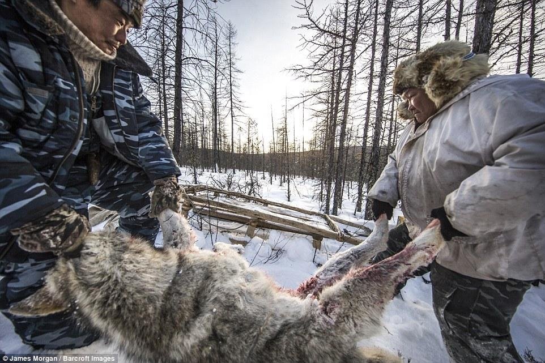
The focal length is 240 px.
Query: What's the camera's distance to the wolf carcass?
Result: The wolf carcass is at a depth of 671 millimeters.
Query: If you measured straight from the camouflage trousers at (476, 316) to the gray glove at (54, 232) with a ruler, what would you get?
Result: Measured point to point, the camouflage trousers at (476, 316) and the gray glove at (54, 232) are 1259 millimeters apart.
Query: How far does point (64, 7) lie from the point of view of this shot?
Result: The picture puts point (64, 7) at a depth of 714 millimeters.
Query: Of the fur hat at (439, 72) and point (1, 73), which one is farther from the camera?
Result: In terms of distance to the camera, between point (1, 73) and the fur hat at (439, 72) the larger belongs to the fur hat at (439, 72).
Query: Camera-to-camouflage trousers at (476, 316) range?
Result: The camera is separated from the camouflage trousers at (476, 316) by 805 millimeters.
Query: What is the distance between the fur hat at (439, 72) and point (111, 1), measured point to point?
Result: The distance of the fur hat at (439, 72) from point (111, 1) is about 1109 millimeters.
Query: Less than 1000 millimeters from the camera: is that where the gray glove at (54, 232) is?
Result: Yes
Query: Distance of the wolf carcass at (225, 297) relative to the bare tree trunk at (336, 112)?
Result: The real-world distance between the bare tree trunk at (336, 112) and the wolf carcass at (225, 297) is approximately 4564 millimeters.
